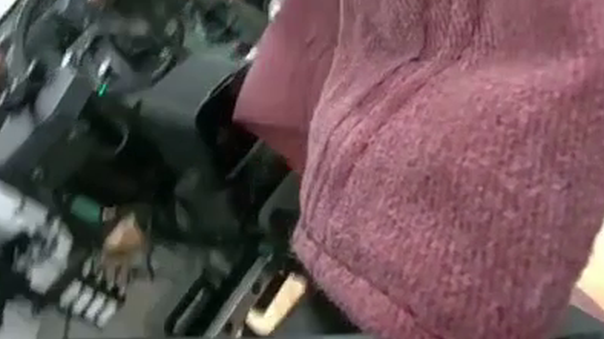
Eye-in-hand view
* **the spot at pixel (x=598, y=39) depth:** 6.3 cm.
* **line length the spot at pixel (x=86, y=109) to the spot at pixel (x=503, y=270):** 24.0 cm.
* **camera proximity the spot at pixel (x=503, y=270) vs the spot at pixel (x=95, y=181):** The spot at pixel (x=503, y=270).
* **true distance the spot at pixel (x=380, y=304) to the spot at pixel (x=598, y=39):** 4.7 cm.
